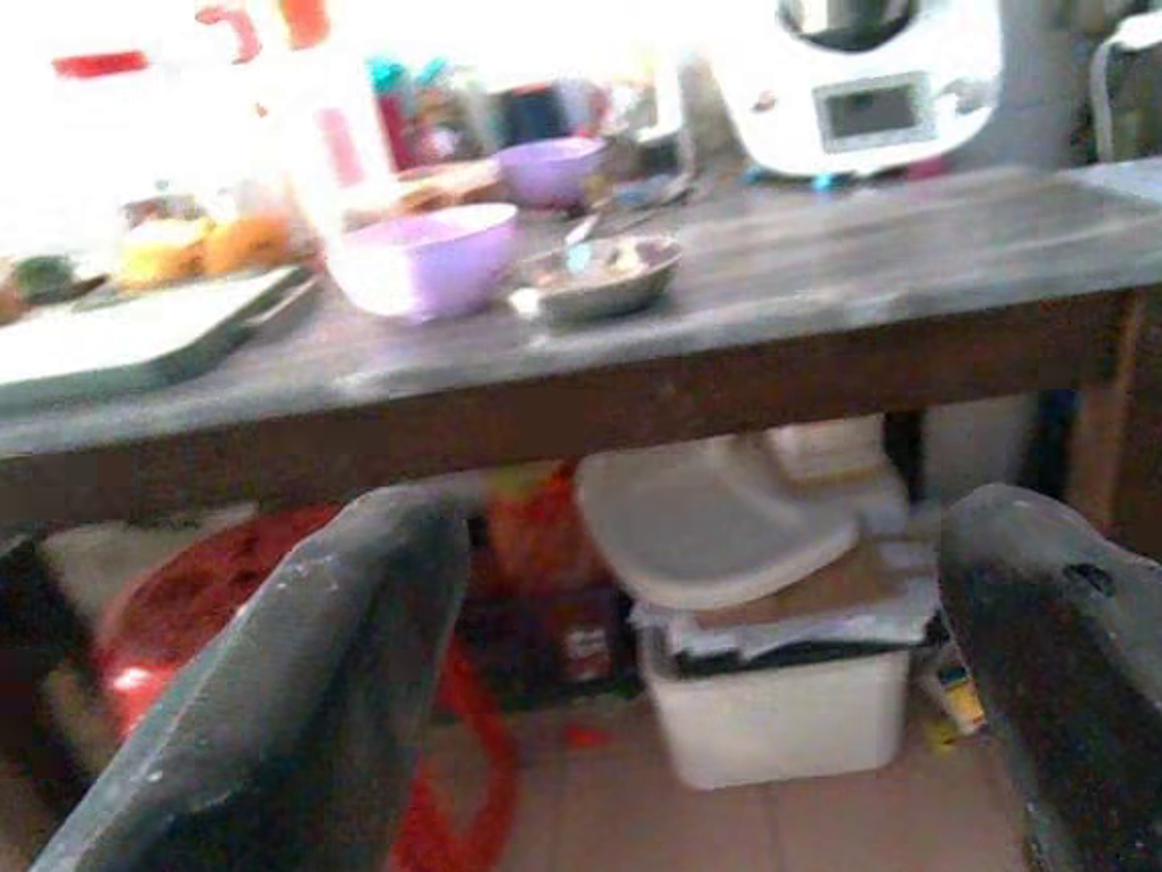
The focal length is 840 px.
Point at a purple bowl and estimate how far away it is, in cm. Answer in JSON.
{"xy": [548, 171], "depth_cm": 93.5}
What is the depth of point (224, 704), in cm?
6.1
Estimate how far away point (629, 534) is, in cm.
109.0
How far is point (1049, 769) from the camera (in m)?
0.077
